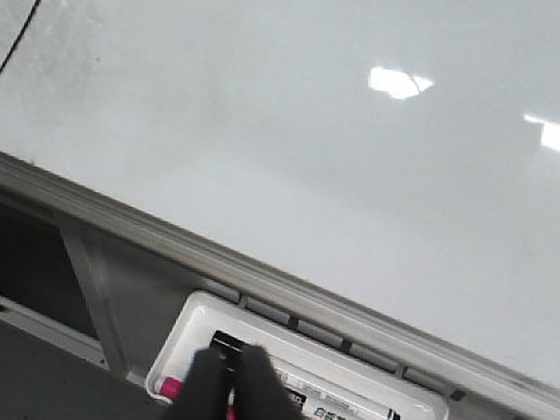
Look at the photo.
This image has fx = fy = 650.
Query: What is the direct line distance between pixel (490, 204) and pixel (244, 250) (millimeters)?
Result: 123
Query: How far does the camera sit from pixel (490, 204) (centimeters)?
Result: 30.7
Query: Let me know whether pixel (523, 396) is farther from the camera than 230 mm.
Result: Yes
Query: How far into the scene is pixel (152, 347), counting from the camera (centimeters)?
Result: 64.8
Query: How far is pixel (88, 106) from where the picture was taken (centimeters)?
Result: 34.9
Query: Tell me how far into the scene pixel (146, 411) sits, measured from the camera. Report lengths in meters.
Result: 1.153
